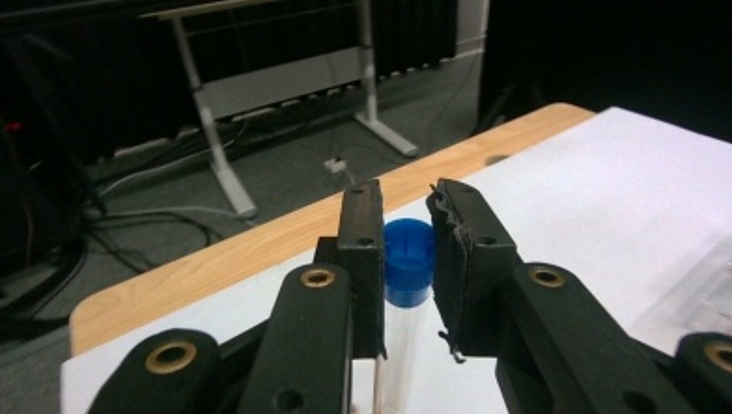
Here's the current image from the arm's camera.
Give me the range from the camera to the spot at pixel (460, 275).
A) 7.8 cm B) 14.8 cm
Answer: A
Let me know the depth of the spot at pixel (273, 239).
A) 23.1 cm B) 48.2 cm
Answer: B
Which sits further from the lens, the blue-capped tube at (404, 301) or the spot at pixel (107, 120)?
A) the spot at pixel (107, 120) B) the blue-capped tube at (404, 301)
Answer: A
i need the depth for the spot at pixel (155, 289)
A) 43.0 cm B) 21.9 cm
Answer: A
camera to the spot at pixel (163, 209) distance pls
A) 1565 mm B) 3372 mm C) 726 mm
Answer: A
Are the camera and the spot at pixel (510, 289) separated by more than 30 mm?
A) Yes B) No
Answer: A
